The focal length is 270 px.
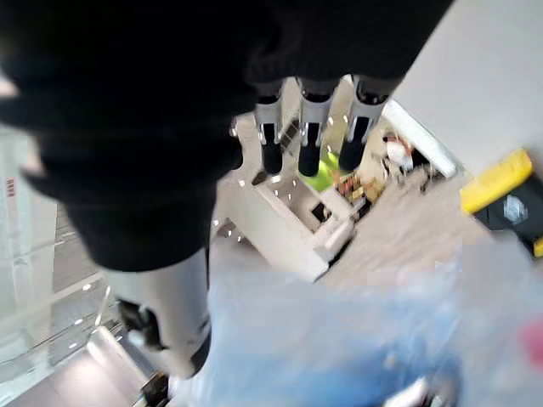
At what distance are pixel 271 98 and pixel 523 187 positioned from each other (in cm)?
138.3

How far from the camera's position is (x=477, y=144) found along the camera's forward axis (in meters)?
1.37

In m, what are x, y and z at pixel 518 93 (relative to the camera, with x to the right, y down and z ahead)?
(1.104, -0.492, 1.247)

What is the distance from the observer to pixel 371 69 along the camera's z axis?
67 millimetres

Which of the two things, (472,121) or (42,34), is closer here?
(42,34)

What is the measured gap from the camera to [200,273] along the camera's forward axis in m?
0.14

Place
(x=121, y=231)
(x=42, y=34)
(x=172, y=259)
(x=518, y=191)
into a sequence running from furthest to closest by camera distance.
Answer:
(x=518, y=191) > (x=172, y=259) > (x=121, y=231) > (x=42, y=34)

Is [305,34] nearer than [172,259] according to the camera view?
Yes

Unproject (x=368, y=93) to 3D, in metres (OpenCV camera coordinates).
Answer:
(0.042, -0.047, 0.121)

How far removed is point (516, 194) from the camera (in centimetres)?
111.0

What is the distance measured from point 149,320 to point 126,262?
0.252 ft

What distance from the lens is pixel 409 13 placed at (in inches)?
2.21

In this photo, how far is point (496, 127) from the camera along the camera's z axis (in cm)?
131.6

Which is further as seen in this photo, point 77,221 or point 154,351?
point 154,351

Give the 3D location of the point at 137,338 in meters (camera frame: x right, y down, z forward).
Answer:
(-0.077, 0.078, 0.148)

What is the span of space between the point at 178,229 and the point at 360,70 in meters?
0.09

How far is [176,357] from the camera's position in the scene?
0.16 meters

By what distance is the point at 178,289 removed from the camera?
0.439 feet

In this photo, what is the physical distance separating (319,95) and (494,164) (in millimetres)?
1614

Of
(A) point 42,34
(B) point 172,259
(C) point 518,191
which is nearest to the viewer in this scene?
(A) point 42,34

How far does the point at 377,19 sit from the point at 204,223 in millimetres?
98

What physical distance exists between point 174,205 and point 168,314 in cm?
9.5

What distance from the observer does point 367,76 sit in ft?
0.25
